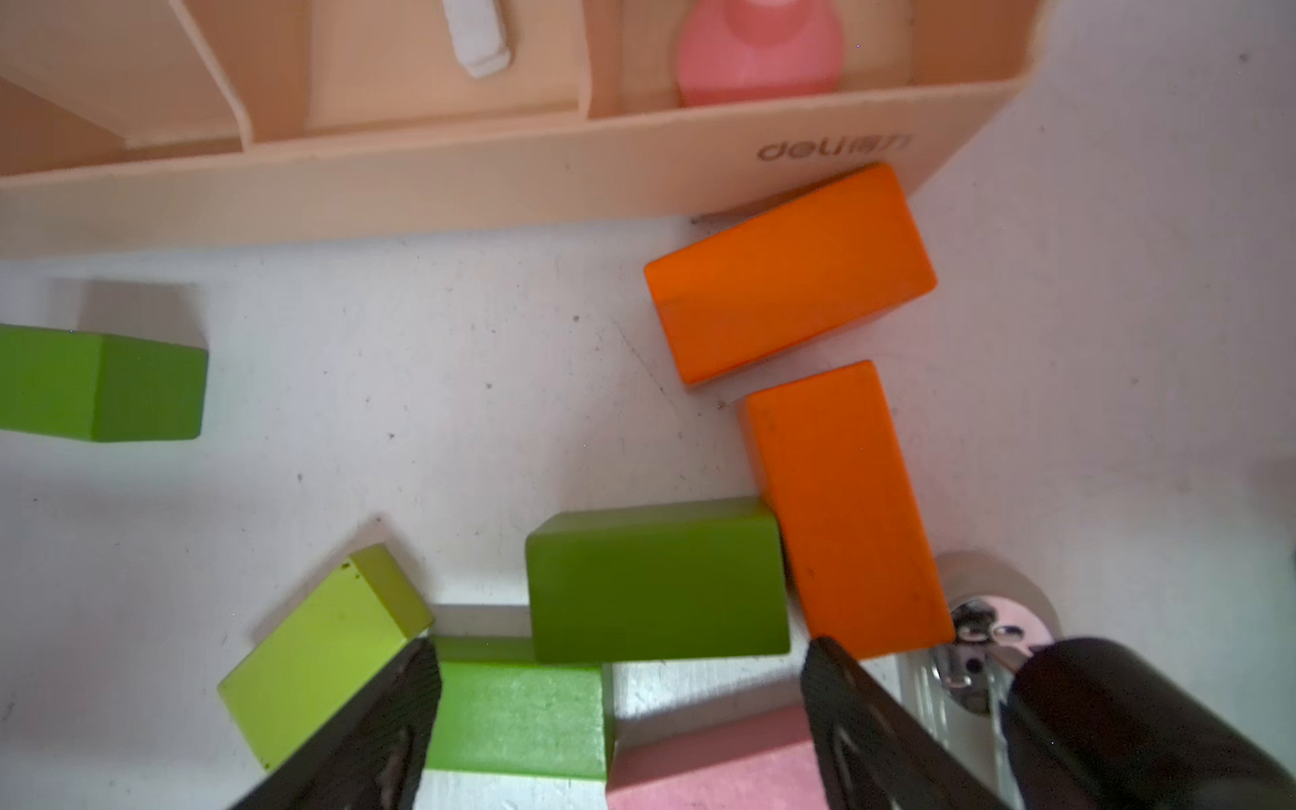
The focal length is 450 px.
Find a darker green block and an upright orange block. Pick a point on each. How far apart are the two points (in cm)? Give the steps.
Darker green block: pixel (656, 578), depth ~ 10.9 cm
Upright orange block: pixel (845, 511), depth ~ 10.4 cm
Difference in the image plane ~ 4.6 cm
Depth difference = 10.9 - 10.4 = 0.5 cm
Distance = sqrt(difference in the image plane**2 + depth difference**2) = sqrt(4.6**2 + 0.5**2) = 4.6 cm
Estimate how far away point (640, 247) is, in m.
0.139
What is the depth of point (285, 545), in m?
0.151
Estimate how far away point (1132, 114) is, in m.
0.123
